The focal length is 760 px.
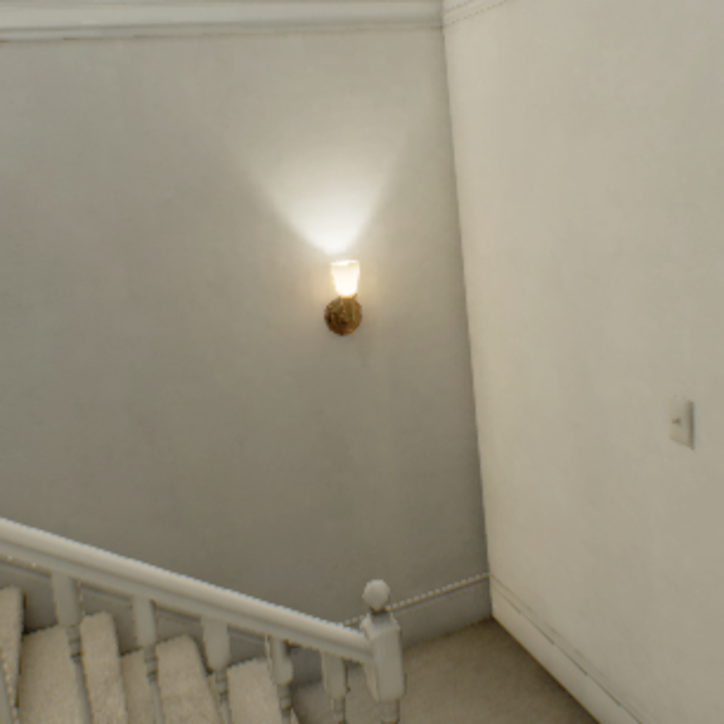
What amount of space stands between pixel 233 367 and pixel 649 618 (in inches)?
61.6

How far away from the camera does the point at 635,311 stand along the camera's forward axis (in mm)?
2138

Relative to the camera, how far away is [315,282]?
2.80 m

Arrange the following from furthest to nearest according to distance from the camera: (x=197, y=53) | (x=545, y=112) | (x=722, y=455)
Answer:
(x=197, y=53), (x=545, y=112), (x=722, y=455)

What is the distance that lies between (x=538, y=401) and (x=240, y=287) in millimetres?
1133

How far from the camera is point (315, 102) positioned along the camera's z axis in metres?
2.64

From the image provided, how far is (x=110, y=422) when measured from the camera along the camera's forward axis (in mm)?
2643

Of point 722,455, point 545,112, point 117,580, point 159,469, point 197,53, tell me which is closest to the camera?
point 117,580

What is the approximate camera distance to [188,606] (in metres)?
1.58

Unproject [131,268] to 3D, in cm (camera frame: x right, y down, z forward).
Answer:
(-78, -33, 255)

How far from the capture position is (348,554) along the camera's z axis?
10.2ft

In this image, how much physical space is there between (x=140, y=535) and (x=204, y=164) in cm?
131

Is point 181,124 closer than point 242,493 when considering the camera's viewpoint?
Yes

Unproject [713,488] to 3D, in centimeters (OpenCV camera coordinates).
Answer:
(92, 31, 203)

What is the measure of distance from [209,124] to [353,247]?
27.3 inches

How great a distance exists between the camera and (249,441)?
285 cm

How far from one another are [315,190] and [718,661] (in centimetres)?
190

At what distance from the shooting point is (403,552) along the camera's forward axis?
3.20 meters

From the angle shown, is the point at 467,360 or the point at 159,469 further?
the point at 467,360

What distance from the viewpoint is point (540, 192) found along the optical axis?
242 cm

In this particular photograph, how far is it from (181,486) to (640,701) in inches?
65.2

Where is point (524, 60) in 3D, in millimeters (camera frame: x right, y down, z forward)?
(530, -988, 2340)

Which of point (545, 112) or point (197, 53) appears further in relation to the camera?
point (197, 53)
